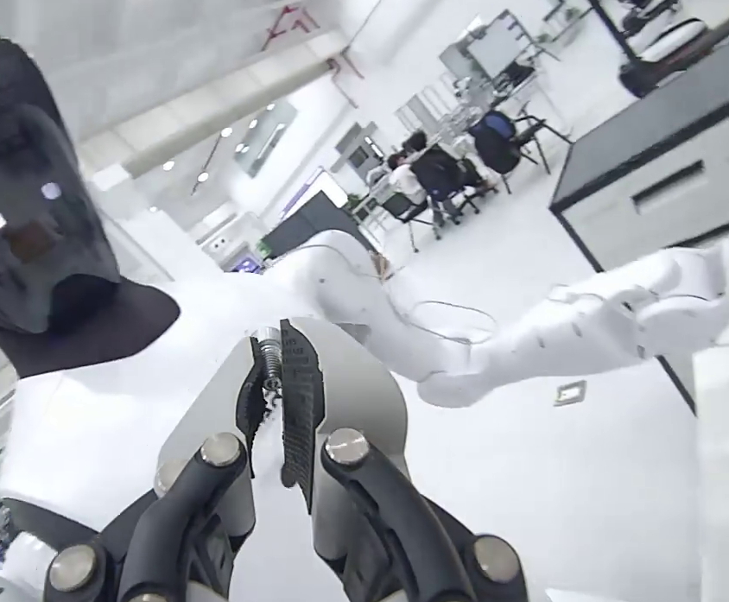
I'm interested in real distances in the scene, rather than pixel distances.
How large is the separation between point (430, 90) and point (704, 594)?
5219mm

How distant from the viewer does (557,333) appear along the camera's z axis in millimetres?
497

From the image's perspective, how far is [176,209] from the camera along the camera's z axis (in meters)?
5.78

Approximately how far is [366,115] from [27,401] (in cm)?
628.1

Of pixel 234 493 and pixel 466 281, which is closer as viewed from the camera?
pixel 234 493

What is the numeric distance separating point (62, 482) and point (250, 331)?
16.8 centimetres

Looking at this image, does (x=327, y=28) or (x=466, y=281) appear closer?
(x=466, y=281)

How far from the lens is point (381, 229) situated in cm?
479.1

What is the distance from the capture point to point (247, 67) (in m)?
5.37

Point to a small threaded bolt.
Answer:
[266,357]

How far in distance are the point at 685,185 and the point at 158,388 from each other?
0.84 m

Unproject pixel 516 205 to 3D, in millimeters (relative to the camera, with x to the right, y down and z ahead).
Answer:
(1296, -818, 3927)

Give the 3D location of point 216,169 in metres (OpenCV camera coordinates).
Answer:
(-2.253, -1.930, 6.126)

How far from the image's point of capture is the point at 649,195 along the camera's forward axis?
0.76 metres

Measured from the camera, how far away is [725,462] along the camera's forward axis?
497mm

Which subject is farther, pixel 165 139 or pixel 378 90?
pixel 378 90

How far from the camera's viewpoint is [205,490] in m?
0.07

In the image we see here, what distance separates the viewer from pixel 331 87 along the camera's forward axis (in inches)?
233.48
